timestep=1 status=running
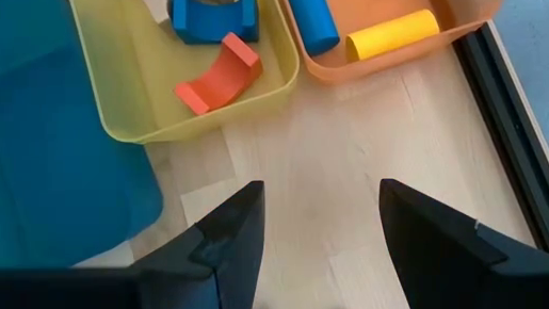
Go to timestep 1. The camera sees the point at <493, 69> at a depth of 9.7 inches.
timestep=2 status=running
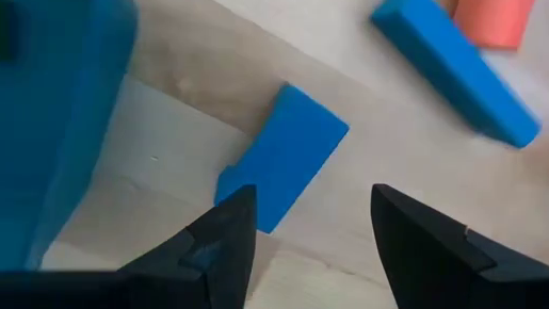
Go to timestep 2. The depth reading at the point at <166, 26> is 6.1 inches.
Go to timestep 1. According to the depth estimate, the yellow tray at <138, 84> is 10.9 inches from the camera.
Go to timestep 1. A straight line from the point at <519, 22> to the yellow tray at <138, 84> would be 48.9 inches long.
